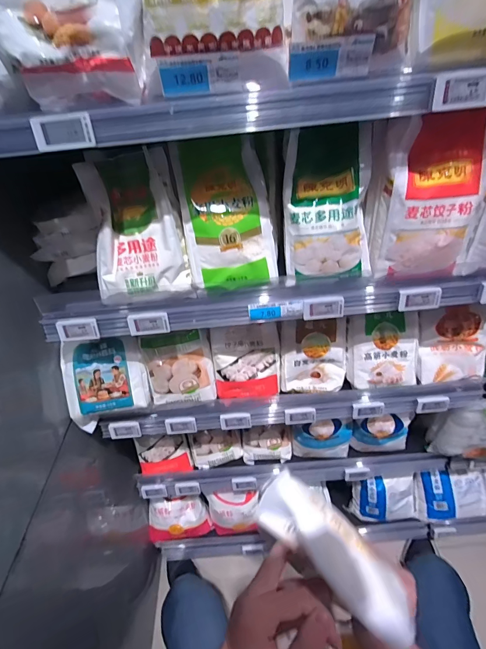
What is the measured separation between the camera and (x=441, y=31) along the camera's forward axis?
1.237 ft

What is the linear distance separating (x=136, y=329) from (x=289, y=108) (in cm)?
40.8

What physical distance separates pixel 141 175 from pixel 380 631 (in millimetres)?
611

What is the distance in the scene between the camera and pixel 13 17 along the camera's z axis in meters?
0.355

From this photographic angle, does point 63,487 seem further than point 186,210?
Yes

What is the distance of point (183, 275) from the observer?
0.587 meters

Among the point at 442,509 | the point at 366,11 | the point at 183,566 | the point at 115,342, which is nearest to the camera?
the point at 366,11

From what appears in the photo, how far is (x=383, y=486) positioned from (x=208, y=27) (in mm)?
1127

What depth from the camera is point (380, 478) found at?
1018mm

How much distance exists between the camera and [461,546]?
3.740 feet

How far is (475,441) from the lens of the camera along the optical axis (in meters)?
0.838

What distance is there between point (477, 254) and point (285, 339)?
0.371m

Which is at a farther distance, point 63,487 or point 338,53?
point 63,487

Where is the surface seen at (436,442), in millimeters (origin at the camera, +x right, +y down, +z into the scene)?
(510, 311, 888)

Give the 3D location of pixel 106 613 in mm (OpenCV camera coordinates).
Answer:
(-420, 886, 1036)

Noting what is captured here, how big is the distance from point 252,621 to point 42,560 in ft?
3.197

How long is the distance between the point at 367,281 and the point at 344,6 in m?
0.365

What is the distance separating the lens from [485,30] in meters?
0.368

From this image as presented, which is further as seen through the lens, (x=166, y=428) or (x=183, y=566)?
(x=183, y=566)

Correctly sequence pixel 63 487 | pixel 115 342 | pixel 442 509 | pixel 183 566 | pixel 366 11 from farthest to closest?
pixel 183 566 → pixel 442 509 → pixel 63 487 → pixel 115 342 → pixel 366 11

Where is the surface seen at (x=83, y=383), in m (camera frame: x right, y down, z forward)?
(-0.329, 0.122, 0.693)

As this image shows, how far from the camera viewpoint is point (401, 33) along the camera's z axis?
0.370m

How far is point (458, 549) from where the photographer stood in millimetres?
1142
